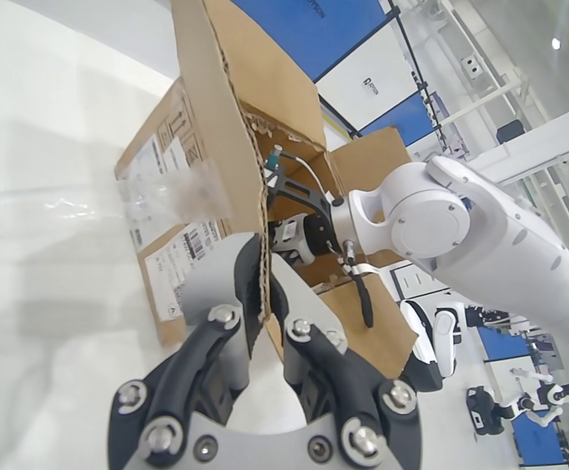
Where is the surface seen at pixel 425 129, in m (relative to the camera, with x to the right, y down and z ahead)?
(2.097, -1.561, 4.276)

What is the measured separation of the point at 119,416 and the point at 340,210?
0.293 meters

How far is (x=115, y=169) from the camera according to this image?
0.325 meters

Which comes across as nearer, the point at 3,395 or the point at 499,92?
the point at 3,395

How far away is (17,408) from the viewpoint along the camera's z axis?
17.7 centimetres

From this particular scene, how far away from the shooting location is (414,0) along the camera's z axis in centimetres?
487.0

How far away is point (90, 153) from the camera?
1.047 feet

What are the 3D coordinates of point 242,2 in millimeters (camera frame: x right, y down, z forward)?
(-313, -1734, 2061)

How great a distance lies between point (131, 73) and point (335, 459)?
21.27 inches

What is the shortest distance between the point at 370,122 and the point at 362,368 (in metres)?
4.182

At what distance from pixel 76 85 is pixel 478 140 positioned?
21.572ft

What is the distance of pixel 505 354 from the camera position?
441.0 cm

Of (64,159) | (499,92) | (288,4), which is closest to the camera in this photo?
(64,159)

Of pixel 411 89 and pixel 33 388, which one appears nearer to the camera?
pixel 33 388

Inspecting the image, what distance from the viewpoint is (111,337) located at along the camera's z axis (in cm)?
25.4

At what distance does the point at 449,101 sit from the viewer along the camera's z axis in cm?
530.5

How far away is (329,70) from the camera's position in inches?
114.10

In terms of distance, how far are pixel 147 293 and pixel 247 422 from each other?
0.705ft

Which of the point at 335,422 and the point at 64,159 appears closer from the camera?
the point at 335,422

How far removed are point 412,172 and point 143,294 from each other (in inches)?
13.22

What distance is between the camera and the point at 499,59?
5.045 m

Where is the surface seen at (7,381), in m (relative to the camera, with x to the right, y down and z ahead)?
(-0.225, 0.117, 0.180)

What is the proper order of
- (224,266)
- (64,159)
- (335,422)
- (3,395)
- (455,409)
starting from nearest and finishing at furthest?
1. (335,422)
2. (224,266)
3. (3,395)
4. (64,159)
5. (455,409)
